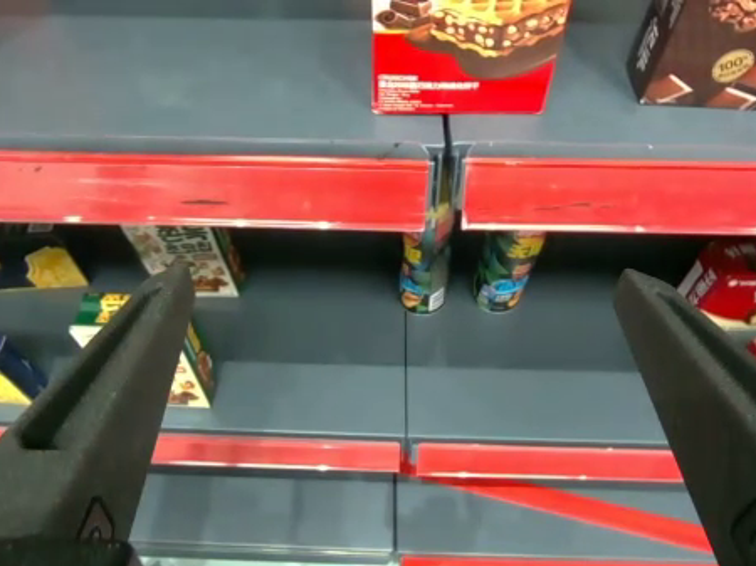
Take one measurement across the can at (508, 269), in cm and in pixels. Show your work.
Actual size ≈ 6.3 cm
Opposite edges: (479, 260), (527, 275)
Size in the image = √((527 − 479)² + (275 − 260)²) = 50 px
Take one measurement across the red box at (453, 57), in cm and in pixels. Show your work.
Actual size ≈ 10.3 cm
Opposite edges: (373, 57), (555, 57)
Size in the image = 555 − 373 = 182 px
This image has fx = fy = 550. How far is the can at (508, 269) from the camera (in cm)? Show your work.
Distance = focal length × actual size / size in the image = 550 × 6.3 / 50 = 69.3 cm
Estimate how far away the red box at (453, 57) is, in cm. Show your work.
Distance = focal length × actual size / size in the image = 550 × 10.3 / 182 = 31.1 cm
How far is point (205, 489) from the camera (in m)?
1.061
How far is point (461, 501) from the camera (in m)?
1.008
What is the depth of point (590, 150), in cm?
32.2
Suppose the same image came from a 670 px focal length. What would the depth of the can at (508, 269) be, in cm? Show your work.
Distance = focal length × actual size / size in the image = 670 × 6.3 / 50 = 84.4 cm
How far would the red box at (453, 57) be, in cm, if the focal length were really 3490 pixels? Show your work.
Distance = focal length × actual size / size in the image = 3490 × 10.3 / 182 = 197.5 cm
